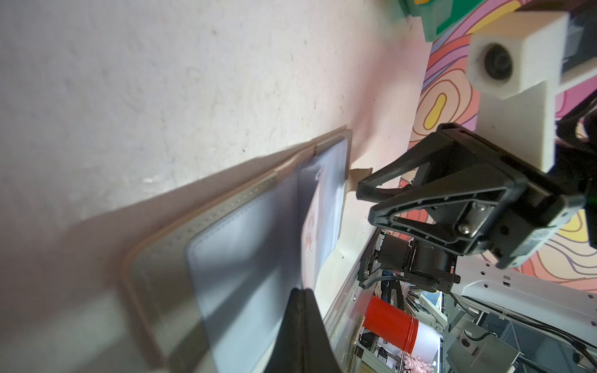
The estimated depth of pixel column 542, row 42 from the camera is 10 centimeters.
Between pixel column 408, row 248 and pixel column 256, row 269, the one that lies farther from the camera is pixel column 408, row 248.
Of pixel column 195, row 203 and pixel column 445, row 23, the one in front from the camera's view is pixel column 195, row 203.
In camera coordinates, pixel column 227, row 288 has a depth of 9 centimeters.
